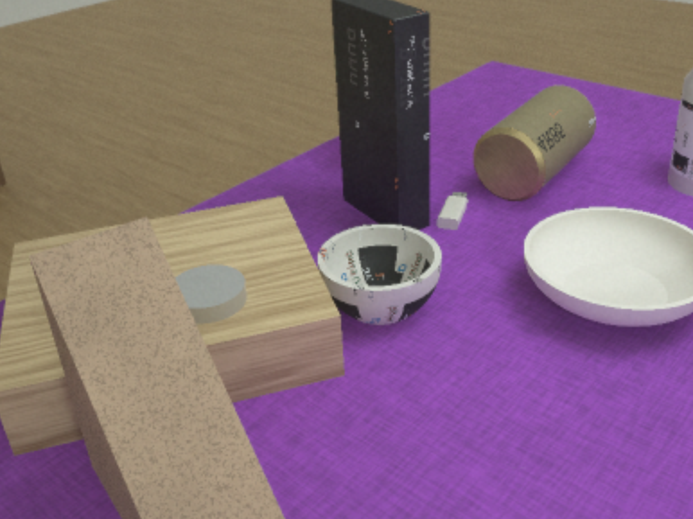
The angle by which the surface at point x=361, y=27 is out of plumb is 0°.
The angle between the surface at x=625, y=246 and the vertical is 53°.
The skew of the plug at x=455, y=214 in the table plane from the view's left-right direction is 71°.
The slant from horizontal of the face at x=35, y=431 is 90°.
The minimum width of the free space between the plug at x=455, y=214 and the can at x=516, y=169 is 16 mm.
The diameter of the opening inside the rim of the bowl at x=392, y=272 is 74 mm.
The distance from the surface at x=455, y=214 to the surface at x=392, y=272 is 93 mm.
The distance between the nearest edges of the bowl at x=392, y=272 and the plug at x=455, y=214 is 72 mm.
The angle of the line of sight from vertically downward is 58°.
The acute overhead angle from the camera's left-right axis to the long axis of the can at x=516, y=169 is 54°.
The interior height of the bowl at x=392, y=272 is 36 mm.
